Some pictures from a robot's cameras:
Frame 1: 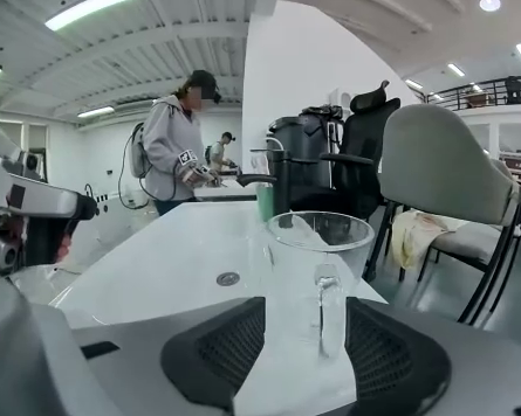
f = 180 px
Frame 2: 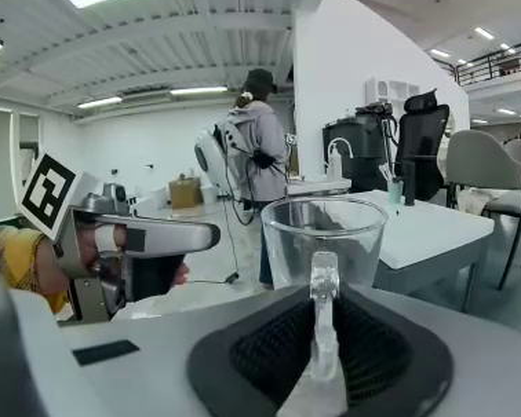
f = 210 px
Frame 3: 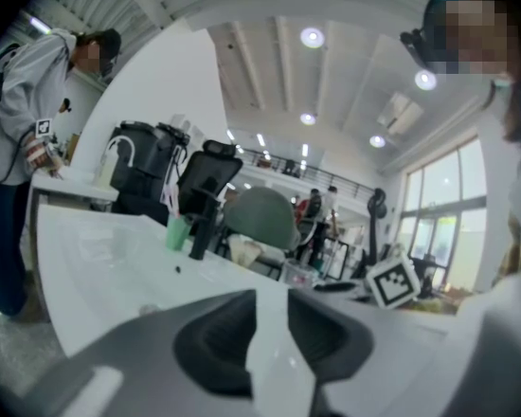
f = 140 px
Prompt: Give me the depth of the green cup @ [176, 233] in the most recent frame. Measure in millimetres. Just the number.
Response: 363

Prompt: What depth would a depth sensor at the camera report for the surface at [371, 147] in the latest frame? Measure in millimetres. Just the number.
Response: 5037

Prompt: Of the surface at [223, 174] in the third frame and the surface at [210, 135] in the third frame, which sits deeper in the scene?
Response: surface at [210, 135] in the third frame

